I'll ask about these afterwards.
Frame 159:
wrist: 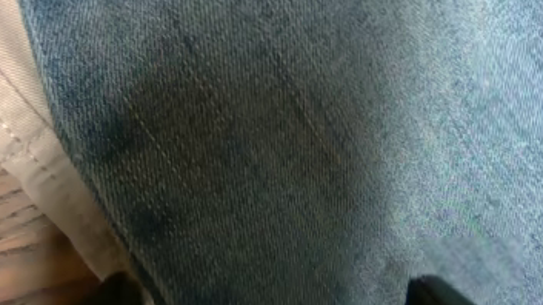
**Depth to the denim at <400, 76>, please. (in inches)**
Approximately 4.2 inches.

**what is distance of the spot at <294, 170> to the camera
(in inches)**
4.2 inches from the camera.

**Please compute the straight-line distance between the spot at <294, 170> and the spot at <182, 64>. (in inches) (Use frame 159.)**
Estimated: 1.3 inches.

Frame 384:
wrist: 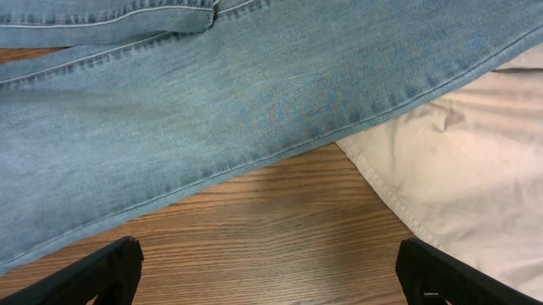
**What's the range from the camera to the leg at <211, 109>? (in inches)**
10.5 inches from the camera.

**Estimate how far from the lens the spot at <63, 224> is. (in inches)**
Looks like 11.5 inches.

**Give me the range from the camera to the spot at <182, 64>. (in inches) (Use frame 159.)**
3.9 inches or so.

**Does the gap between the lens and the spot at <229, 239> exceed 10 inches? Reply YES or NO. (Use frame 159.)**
NO

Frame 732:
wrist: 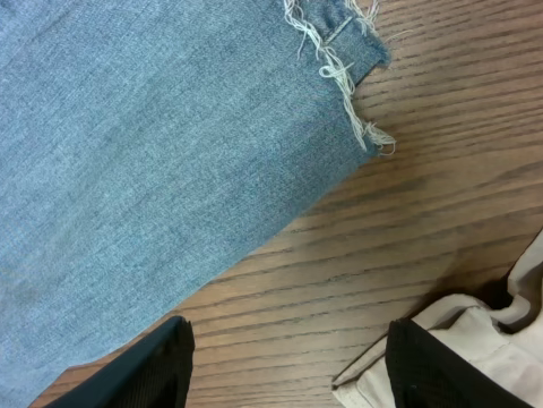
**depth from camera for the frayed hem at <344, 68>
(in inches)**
Estimated at 6.4 inches.

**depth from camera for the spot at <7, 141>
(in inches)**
Roughly 8.4 inches from the viewpoint.

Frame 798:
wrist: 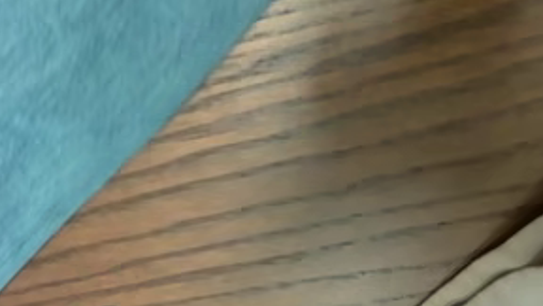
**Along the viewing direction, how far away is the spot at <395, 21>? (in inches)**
It's about 6.4 inches away.

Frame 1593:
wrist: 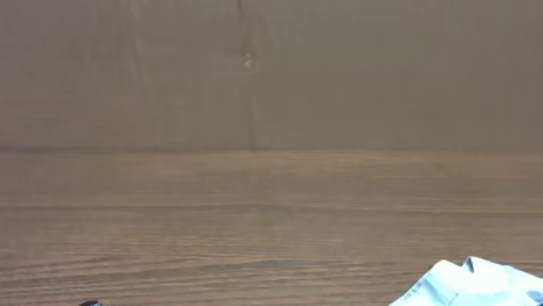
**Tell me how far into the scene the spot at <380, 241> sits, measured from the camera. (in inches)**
The camera is 16.6 inches from the spot at <380, 241>.

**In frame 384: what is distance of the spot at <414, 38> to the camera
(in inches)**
Close to 9.6 inches.

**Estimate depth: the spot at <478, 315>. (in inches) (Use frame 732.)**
The spot at <478, 315> sits about 6.2 inches away.

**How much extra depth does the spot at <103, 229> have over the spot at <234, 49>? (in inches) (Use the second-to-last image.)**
That's about 1.2 inches.

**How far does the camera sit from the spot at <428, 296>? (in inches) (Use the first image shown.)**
Estimated at 3.3 inches.

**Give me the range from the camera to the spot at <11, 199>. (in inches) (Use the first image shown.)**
Close to 4.1 inches.

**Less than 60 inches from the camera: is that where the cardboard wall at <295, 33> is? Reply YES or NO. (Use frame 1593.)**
YES

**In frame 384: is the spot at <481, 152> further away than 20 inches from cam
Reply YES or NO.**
NO

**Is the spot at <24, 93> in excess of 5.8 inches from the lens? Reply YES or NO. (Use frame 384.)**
YES

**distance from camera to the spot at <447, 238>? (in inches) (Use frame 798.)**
Roughly 7.1 inches.

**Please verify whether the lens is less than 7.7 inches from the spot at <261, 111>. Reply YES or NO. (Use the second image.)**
NO

